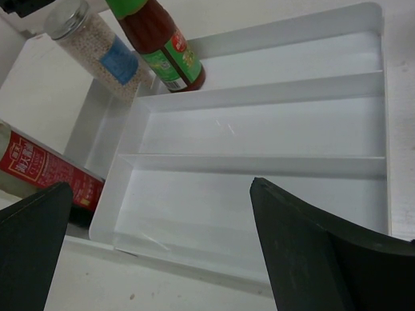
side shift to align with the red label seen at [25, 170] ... left by 12.3 centimetres
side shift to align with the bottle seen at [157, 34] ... left by 0.8 centimetres
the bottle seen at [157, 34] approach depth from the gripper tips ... 21.2 centimetres
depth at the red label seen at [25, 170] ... 27.8 centimetres
